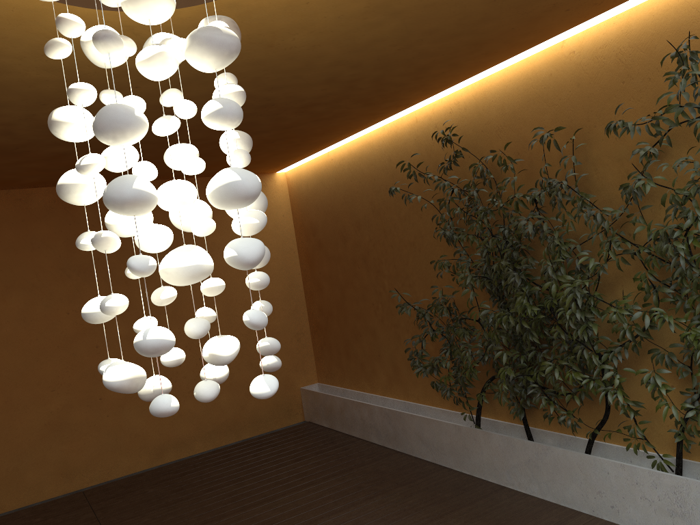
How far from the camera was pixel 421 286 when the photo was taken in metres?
5.40

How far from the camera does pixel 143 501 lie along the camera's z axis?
17.5 feet

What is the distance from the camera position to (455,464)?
493cm

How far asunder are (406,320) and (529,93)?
2402 mm

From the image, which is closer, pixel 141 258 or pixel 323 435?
pixel 141 258

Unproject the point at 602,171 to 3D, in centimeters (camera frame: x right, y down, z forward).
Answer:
(155, -55, 371)

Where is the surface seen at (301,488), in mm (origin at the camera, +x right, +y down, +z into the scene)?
(-401, 1881, 5048)

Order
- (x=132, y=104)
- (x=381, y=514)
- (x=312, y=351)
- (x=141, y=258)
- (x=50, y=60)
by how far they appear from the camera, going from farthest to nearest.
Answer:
(x=312, y=351) > (x=381, y=514) > (x=50, y=60) > (x=132, y=104) > (x=141, y=258)

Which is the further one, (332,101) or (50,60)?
(332,101)

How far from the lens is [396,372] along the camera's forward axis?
233 inches

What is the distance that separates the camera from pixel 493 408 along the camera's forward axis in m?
4.82

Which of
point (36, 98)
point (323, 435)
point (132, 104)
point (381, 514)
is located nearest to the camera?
point (132, 104)

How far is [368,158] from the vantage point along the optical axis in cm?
584

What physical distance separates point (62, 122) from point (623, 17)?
310 centimetres

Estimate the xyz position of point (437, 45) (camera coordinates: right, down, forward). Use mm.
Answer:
(515, -1272, 3553)

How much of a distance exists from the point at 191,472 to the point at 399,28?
464cm

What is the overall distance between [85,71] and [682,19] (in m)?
3.12

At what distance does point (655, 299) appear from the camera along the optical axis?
10.9 feet

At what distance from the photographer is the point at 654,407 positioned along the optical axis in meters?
3.63

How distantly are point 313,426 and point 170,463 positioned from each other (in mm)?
1587

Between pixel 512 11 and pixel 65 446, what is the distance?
552 centimetres

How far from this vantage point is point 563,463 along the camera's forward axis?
396 centimetres

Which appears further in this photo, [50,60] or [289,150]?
[289,150]
